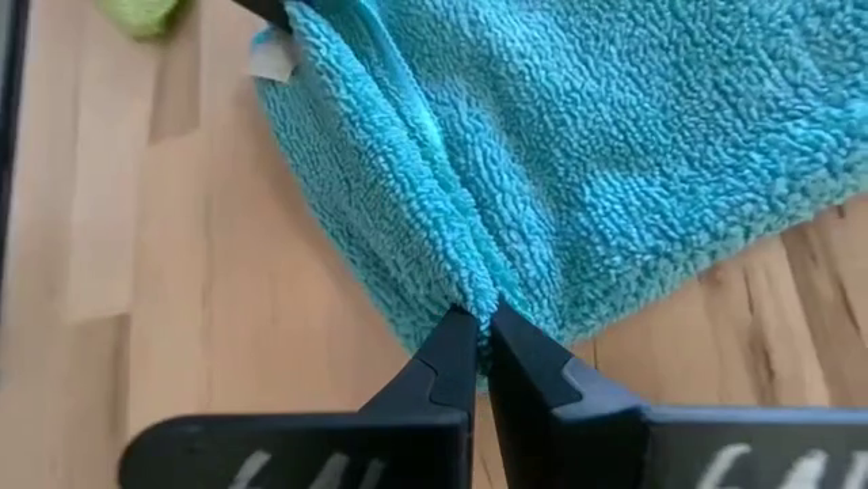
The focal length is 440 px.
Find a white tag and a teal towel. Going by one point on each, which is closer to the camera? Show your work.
White tag: pixel (273, 53), depth ≈ 16.0 cm
Teal towel: pixel (547, 148), depth ≈ 12.6 cm
Compare the depths: 12.6 < 16.0
Closer to the camera: teal towel
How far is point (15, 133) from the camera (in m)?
0.231
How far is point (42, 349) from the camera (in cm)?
19.4
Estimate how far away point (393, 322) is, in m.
0.130
